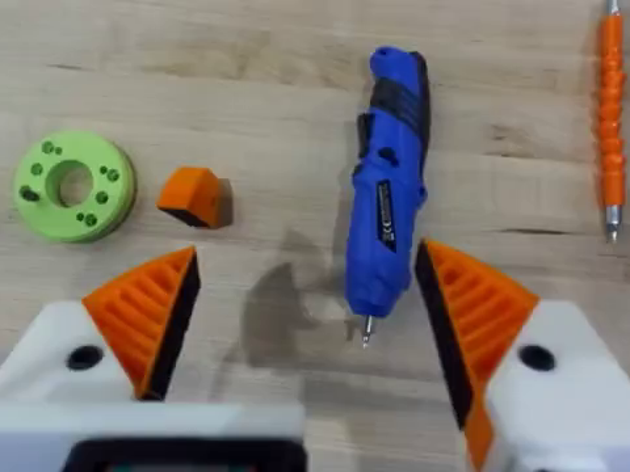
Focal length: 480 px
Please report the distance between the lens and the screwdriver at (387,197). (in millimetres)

~342 mm

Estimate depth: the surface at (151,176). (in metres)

~0.387 m

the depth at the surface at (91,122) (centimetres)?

~39.3 cm

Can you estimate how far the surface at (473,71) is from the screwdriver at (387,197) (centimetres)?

~14.9 cm

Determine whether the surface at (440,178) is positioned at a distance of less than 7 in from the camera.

no

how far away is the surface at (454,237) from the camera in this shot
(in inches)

~15.1 in

